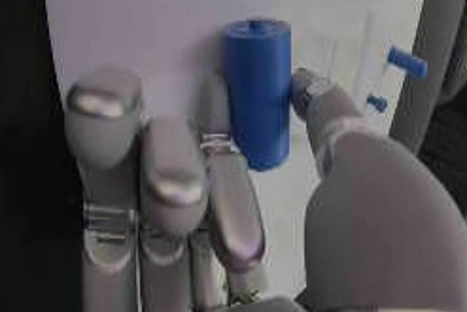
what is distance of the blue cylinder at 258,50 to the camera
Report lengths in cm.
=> 10.8 cm
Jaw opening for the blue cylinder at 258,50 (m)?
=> 0.029 m
